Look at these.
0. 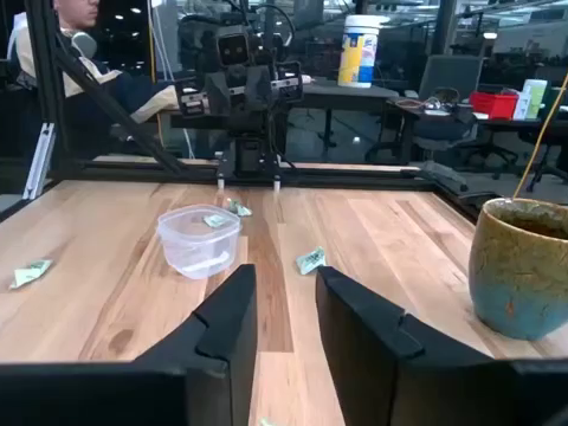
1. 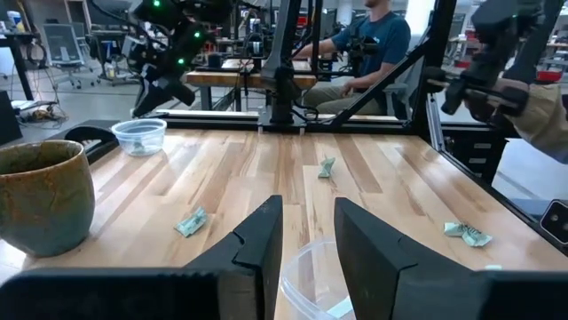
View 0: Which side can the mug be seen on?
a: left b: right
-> b
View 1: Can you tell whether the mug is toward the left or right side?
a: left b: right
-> a
